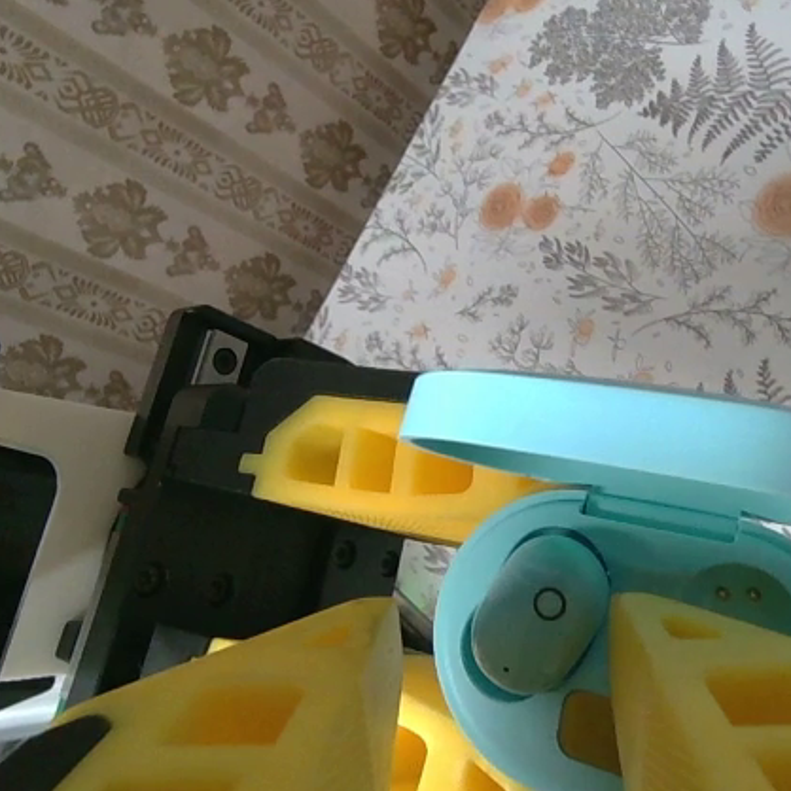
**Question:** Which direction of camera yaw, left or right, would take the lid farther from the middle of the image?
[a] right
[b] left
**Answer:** b

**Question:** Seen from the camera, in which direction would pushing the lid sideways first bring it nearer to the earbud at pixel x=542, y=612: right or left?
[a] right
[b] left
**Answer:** b

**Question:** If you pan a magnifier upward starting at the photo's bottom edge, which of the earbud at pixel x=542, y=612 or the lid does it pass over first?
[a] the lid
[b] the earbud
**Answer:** b

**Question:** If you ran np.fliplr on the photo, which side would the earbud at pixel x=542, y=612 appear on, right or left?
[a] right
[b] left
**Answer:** b

